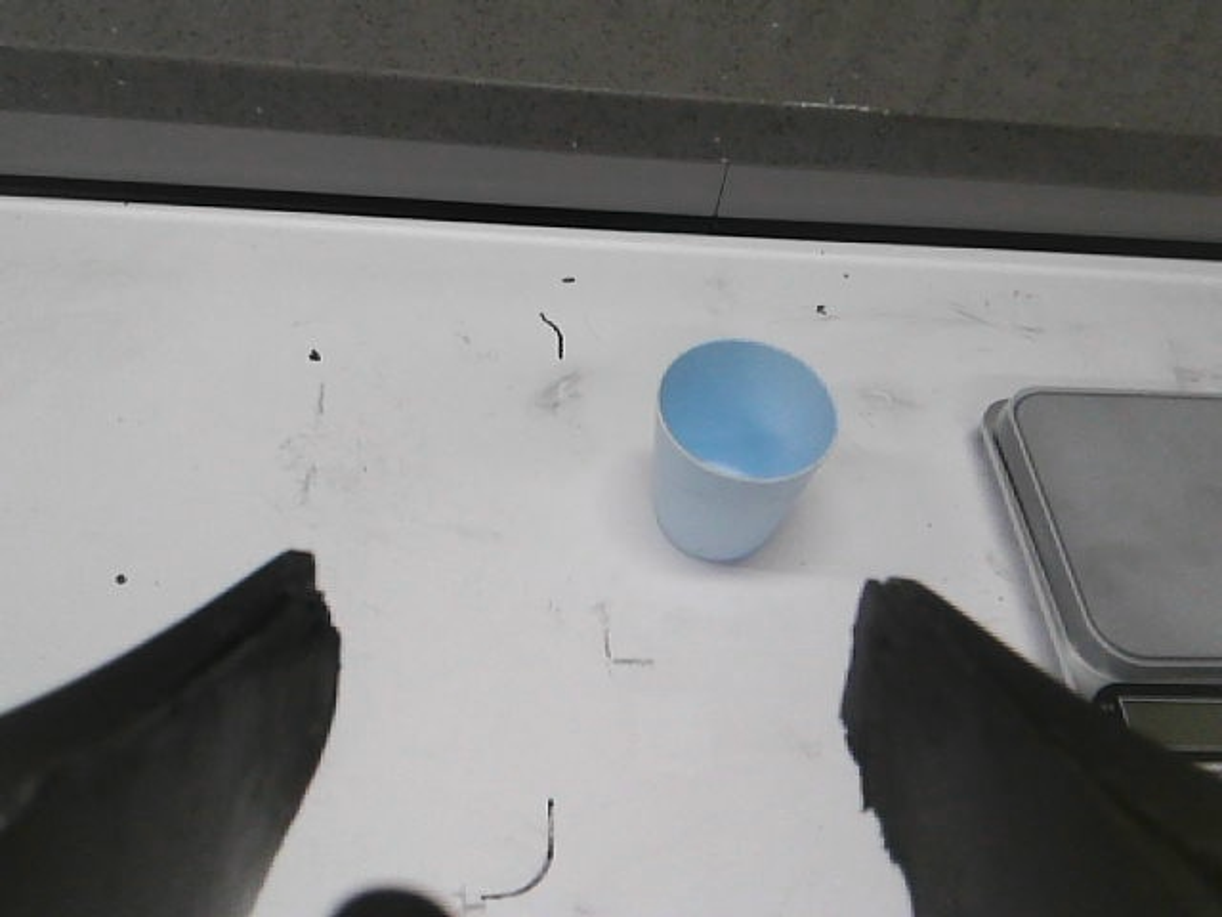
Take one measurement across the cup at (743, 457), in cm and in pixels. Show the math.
Actual size ≈ 9.8 cm
Opposite edges: (738, 558), (750, 340)
Apparent size = sqrt((750 - 738)^2 + (558 - 340)^2) = 218 px
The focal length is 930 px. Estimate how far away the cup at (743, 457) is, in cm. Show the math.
Depth = focal length * actual size / apparent size = 930 * 9.8 / 218 = 41.8 cm
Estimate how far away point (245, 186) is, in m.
0.548
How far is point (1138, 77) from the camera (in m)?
0.546
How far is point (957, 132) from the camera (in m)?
0.511
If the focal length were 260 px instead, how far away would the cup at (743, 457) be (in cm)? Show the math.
Depth = focal length * actual size / apparent size = 260 * 9.8 / 218 = 11.7 cm
